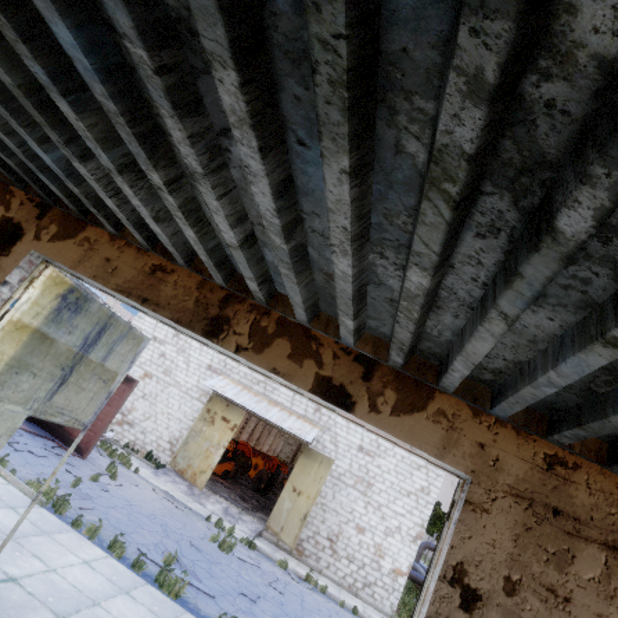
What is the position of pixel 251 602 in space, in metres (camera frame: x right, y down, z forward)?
(-1.43, 7.41, 12.12)

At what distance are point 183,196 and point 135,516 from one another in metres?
12.9

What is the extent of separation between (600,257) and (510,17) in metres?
1.28

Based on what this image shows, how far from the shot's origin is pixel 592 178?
1.42 m

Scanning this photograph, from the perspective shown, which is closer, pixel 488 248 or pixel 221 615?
pixel 488 248

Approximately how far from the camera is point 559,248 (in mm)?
1801

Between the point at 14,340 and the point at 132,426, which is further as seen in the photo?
the point at 132,426

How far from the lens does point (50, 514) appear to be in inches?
411

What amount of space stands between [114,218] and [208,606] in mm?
9110

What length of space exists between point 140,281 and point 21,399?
2724mm

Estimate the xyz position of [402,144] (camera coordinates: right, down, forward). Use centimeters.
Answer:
(43, -76, 195)

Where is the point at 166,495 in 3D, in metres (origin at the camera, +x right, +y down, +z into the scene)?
(-5.54, 7.24, 18.47)

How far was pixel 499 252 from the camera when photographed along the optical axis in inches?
90.5

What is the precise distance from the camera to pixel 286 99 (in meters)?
2.07

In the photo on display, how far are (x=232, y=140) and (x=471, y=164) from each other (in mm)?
1547

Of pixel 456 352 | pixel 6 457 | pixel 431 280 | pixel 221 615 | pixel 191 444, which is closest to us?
pixel 431 280

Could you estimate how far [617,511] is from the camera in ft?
12.8

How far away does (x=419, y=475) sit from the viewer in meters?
21.5

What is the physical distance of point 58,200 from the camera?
564cm

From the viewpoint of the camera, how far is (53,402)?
6866 mm

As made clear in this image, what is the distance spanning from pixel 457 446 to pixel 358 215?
9.03 feet

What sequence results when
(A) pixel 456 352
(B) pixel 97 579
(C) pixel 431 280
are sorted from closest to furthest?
(C) pixel 431 280 → (A) pixel 456 352 → (B) pixel 97 579

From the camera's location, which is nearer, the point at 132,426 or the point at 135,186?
the point at 135,186
